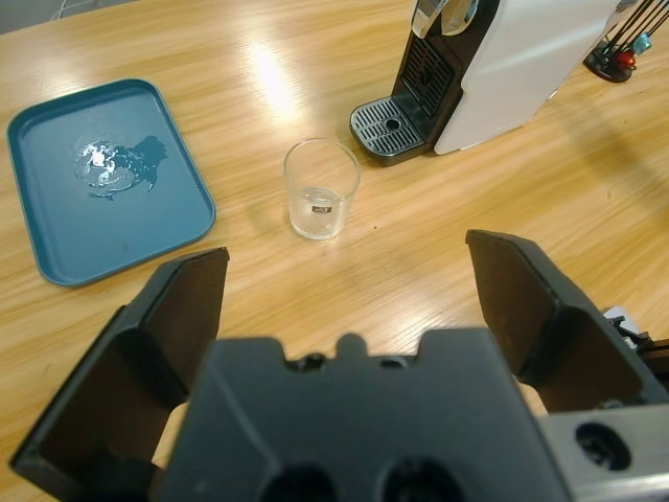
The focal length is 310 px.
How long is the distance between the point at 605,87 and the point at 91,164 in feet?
2.55

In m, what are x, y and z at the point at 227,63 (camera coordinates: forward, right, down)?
(0.416, -0.153, -0.279)

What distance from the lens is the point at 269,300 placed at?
317 millimetres

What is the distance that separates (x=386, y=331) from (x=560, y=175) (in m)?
0.34

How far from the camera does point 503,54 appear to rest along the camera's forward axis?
0.29 meters

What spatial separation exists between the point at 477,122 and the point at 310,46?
0.867ft

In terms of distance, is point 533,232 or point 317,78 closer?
point 533,232

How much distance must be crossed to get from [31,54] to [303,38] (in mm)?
358

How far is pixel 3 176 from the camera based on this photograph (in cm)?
31.9

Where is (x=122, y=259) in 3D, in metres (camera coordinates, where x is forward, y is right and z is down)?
(0.310, -0.219, -0.011)

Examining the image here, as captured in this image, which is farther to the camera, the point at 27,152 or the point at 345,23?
the point at 345,23

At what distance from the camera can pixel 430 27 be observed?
0.926 feet

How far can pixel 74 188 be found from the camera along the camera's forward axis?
12.89 inches

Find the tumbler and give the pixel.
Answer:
[321, 188]

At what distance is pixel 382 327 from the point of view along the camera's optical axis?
32.3cm

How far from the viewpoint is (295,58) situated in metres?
0.44

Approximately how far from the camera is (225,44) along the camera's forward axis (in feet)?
1.40

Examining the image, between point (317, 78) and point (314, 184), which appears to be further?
point (317, 78)
